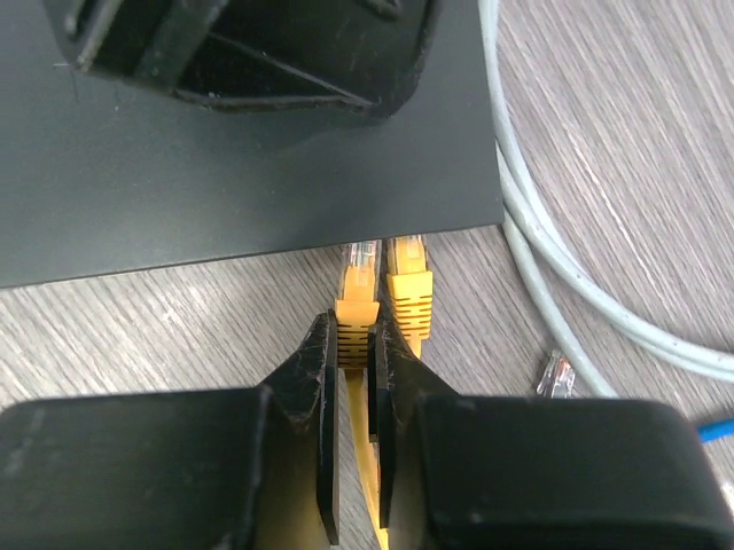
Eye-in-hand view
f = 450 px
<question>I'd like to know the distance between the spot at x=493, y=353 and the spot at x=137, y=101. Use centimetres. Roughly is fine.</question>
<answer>around 14 centimetres</answer>
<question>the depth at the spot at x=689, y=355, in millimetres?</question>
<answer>around 167 millimetres</answer>
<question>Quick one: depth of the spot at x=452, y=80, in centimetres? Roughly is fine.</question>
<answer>around 13 centimetres</answer>
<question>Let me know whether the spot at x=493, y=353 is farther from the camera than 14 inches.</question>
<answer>no</answer>
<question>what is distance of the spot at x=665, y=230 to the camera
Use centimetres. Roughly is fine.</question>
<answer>around 18 centimetres</answer>
